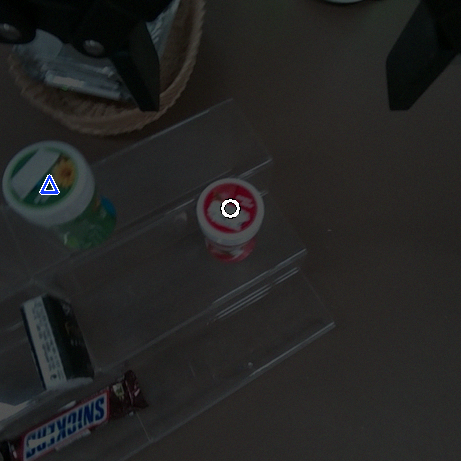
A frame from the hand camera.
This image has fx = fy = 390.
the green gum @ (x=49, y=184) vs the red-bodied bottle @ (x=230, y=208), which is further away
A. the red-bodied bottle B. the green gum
A
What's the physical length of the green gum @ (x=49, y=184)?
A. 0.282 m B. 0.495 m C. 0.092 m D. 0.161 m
C
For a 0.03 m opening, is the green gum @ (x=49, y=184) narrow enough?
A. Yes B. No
B
